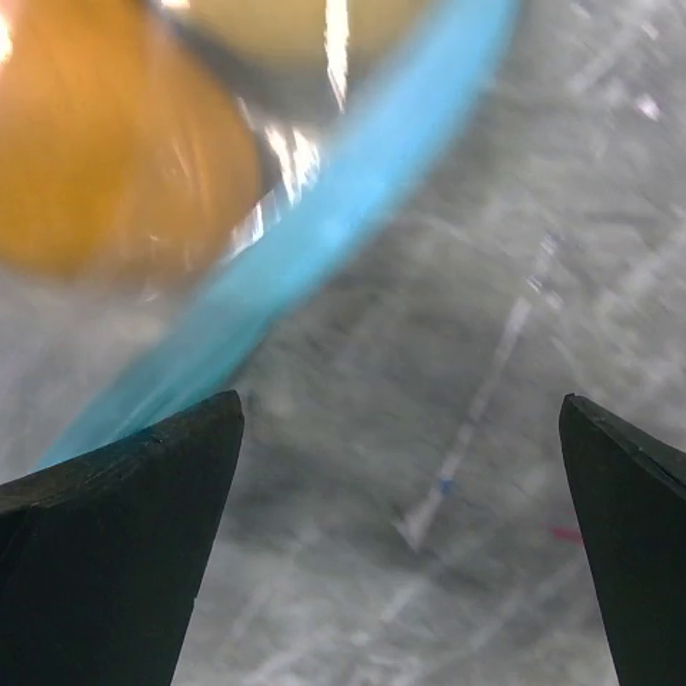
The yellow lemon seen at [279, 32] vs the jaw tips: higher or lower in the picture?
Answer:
higher
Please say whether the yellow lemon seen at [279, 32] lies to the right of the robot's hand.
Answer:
no
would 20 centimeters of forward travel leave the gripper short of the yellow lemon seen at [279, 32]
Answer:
no
